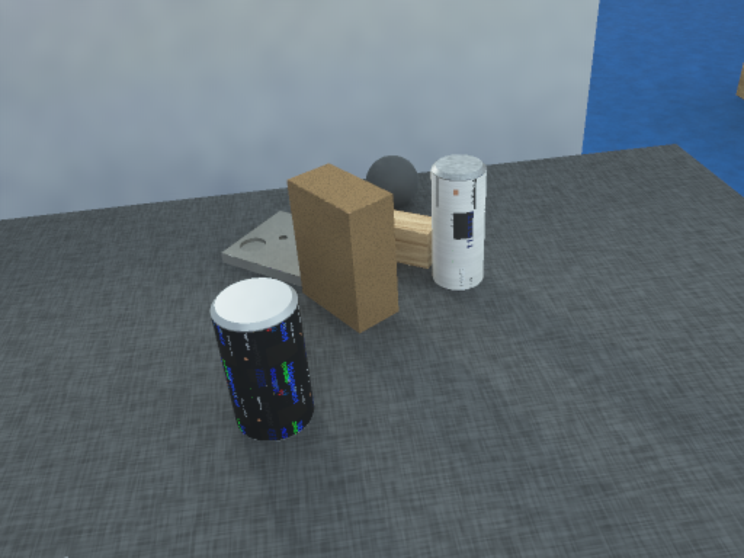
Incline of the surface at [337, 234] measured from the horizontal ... 90°
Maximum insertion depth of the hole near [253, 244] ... 0.005 meters
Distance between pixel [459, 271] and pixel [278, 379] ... 0.253 meters
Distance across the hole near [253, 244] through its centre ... 0.031 meters
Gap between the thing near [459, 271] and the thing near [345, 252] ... 0.057 meters
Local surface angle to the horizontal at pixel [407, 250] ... 90°
